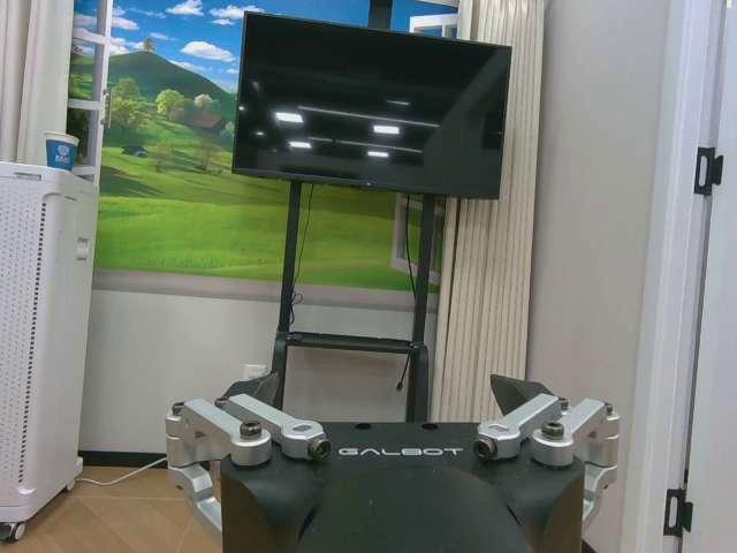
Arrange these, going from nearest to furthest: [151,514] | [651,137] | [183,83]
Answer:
[651,137], [151,514], [183,83]

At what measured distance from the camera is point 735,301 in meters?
1.157

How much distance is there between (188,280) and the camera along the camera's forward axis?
1767 mm

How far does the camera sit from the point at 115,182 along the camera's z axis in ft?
5.643

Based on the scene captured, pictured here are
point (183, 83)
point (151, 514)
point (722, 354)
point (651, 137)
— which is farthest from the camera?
point (183, 83)

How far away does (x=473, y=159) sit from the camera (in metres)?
1.634

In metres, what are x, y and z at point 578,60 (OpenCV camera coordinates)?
(0.785, -0.804, 1.623)

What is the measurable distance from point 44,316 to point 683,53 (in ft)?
6.126

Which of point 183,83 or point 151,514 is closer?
point 151,514

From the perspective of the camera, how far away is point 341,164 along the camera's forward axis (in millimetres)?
1586

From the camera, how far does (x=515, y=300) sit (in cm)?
177.7

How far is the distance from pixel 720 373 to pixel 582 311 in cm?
42.1

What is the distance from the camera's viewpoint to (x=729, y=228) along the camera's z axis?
1.144 metres

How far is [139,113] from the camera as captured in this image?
1723 millimetres

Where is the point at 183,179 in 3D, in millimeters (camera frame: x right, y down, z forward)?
(-701, -398, 1752)

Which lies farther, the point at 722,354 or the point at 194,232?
the point at 194,232

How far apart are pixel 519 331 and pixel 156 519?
1.450 metres

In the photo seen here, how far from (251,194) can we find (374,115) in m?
0.575

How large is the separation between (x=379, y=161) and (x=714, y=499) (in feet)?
4.548

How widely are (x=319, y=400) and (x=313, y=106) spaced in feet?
3.730

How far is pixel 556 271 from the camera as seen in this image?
5.478 ft

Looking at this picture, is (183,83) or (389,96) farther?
(183,83)

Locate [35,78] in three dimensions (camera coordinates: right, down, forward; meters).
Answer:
(-1.139, -0.703, 1.548)
